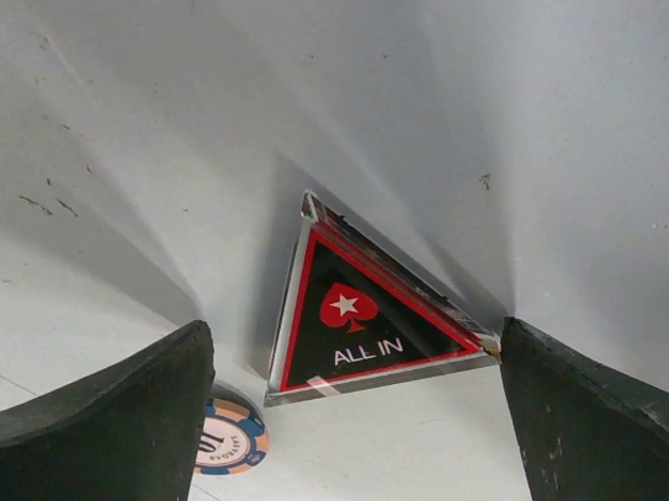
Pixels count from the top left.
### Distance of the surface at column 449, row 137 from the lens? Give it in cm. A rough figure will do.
Relative to the camera, the surface at column 449, row 137 sits at a depth of 11 cm.

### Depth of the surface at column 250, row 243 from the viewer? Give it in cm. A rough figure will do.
The range from the camera to the surface at column 250, row 243 is 13 cm.

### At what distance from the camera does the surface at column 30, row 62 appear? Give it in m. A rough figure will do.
The surface at column 30, row 62 is at a depth of 0.11 m.

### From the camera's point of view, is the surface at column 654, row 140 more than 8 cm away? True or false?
true

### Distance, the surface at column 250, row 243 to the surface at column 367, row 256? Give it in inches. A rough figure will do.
The surface at column 250, row 243 and the surface at column 367, row 256 sit about 1 in from each other.

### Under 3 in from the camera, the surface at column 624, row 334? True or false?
false

